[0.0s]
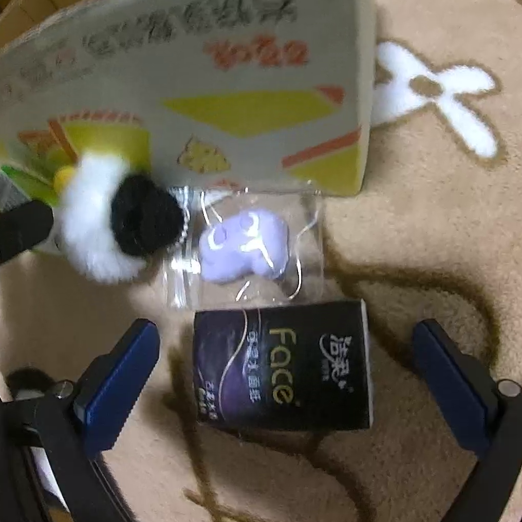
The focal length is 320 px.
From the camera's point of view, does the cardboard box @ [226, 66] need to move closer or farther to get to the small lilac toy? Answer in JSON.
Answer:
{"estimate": "farther"}
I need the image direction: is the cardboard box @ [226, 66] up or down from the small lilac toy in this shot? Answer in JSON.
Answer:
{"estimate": "up"}
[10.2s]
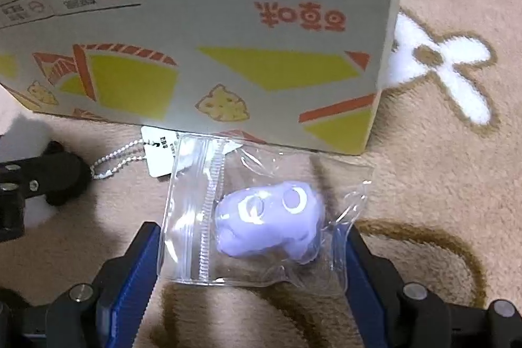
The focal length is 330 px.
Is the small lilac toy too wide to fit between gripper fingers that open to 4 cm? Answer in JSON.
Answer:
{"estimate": false}
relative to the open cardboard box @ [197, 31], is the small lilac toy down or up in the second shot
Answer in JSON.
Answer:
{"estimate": "down"}
